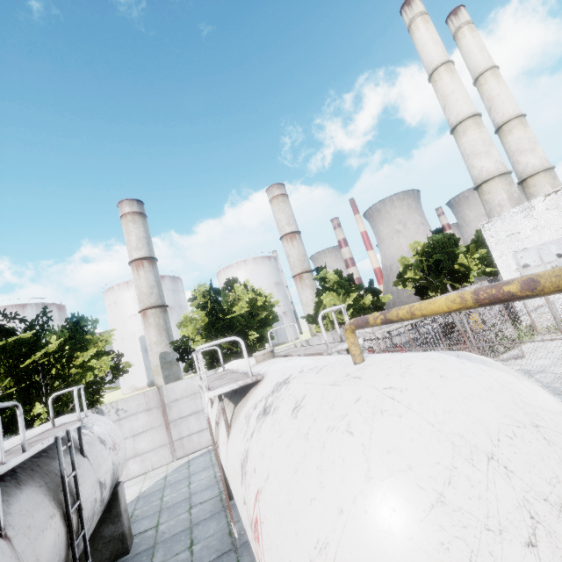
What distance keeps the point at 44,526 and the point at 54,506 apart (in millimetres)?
498

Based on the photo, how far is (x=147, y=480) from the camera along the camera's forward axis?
1278 cm

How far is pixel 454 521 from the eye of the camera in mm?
1579

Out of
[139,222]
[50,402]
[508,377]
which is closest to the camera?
[508,377]

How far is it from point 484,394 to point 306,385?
1759 millimetres

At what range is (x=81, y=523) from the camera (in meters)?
5.33

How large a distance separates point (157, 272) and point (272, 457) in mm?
64649

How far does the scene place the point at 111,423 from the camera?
9.59 metres

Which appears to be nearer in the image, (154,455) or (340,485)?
(340,485)

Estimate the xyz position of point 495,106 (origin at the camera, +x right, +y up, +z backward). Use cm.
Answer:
(2250, 1827, -2945)

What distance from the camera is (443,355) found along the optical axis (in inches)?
100

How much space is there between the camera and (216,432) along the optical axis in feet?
21.0

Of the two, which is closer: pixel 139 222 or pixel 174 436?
pixel 174 436

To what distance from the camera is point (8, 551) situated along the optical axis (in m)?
3.59

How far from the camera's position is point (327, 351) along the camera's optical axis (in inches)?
220

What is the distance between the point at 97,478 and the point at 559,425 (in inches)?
342

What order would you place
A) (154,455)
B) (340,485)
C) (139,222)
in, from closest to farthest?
(340,485) < (154,455) < (139,222)

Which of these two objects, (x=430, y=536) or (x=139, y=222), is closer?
(x=430, y=536)

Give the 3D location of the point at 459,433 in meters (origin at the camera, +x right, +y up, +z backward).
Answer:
(1.19, -1.01, -1.87)

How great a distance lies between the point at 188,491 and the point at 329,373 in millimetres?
10838

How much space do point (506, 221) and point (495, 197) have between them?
735 centimetres

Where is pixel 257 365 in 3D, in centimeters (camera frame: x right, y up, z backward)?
(-55, -199, -660)

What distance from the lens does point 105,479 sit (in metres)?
7.20
